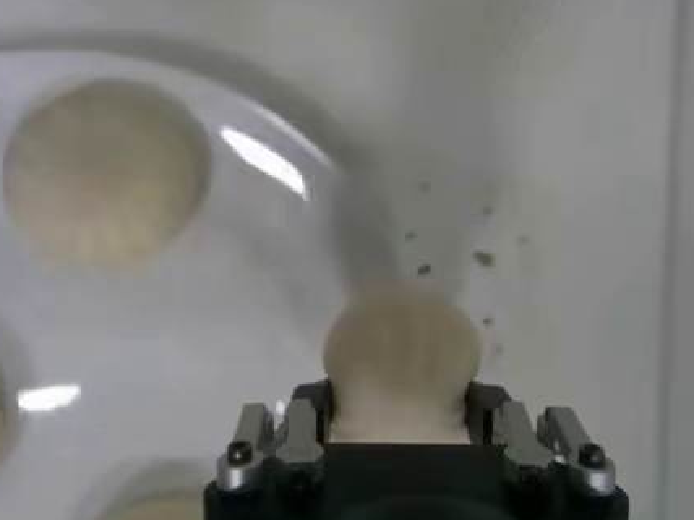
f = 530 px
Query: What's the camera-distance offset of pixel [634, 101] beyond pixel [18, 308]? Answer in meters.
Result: 0.109m
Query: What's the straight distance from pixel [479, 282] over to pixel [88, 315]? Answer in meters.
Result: 0.217m
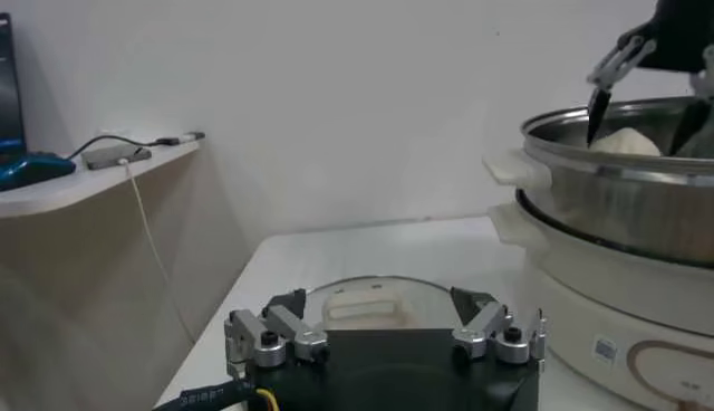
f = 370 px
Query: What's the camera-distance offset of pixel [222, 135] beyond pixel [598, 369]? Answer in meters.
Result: 0.383m
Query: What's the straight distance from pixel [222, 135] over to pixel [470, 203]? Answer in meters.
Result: 0.494m
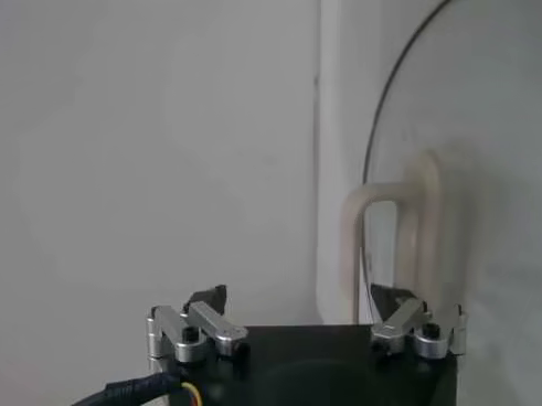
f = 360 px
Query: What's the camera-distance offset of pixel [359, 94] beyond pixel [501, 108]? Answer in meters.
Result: 0.182m
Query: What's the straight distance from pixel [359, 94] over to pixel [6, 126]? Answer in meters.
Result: 0.442m
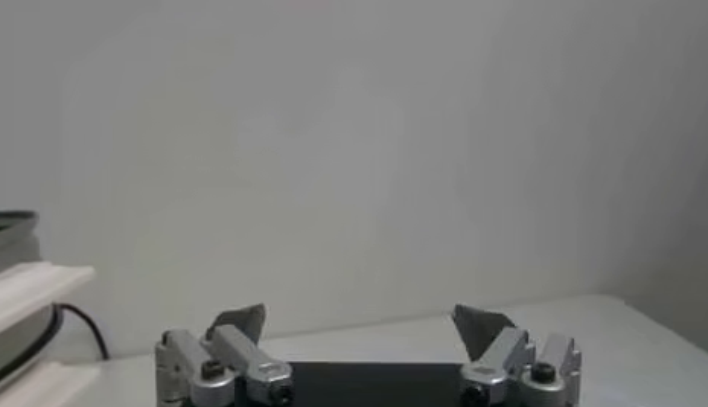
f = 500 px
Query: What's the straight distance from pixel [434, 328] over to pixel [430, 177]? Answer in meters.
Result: 0.180m
